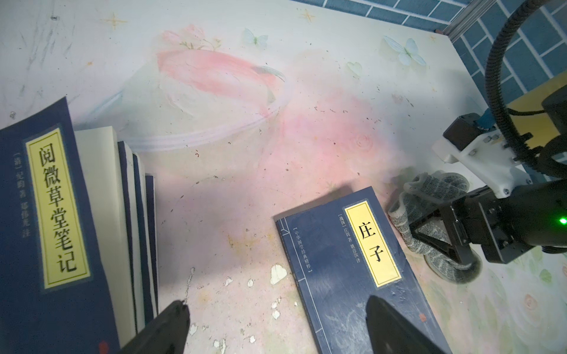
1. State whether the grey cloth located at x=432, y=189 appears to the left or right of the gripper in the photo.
Right
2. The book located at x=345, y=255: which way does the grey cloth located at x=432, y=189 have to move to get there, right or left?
Left
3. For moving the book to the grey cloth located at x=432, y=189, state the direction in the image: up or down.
Up
